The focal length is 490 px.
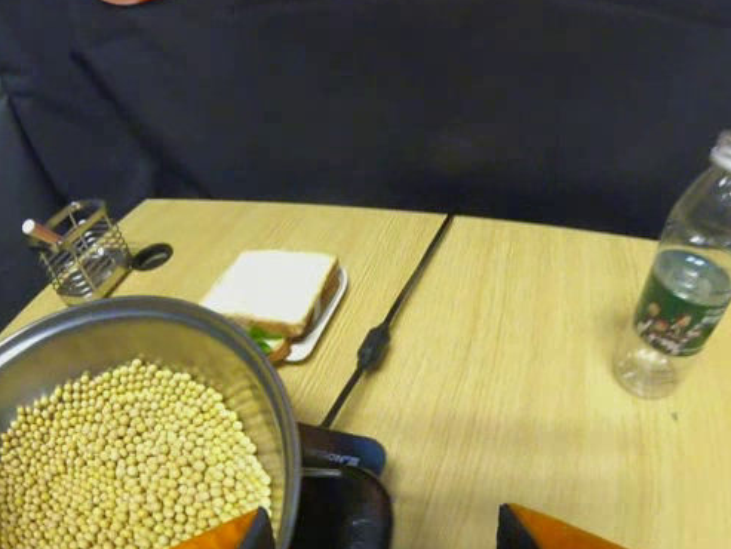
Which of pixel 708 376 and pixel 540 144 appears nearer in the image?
pixel 708 376

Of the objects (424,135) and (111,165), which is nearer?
(424,135)

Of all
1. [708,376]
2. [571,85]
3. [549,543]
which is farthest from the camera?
[571,85]

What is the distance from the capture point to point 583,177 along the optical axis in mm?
490

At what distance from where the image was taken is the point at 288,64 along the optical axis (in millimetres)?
503

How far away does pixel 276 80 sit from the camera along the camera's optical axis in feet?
1.713

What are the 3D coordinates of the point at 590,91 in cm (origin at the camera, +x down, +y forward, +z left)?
(-22.2, 42.1, -23.1)

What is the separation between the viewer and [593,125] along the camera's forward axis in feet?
1.459

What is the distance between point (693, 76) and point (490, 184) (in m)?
0.283

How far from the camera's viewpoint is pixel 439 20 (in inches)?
16.54

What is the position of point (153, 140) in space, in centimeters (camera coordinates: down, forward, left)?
(-23.8, 64.9, 32.3)

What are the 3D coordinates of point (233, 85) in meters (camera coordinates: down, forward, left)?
(-0.274, 0.542, 0.167)

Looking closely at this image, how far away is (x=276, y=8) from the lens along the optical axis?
453mm

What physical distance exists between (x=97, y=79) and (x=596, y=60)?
67.7 cm

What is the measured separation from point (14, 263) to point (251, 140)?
2.287 feet

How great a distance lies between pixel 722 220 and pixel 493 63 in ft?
1.086

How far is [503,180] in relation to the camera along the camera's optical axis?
1.730ft

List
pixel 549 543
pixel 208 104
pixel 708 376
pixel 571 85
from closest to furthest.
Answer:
pixel 549 543
pixel 708 376
pixel 571 85
pixel 208 104

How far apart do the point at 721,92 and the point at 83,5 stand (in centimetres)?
82.1

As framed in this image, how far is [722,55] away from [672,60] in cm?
6.2

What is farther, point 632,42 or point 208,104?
point 208,104

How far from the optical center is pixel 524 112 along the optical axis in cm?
46.2

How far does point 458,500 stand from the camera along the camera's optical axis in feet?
0.809
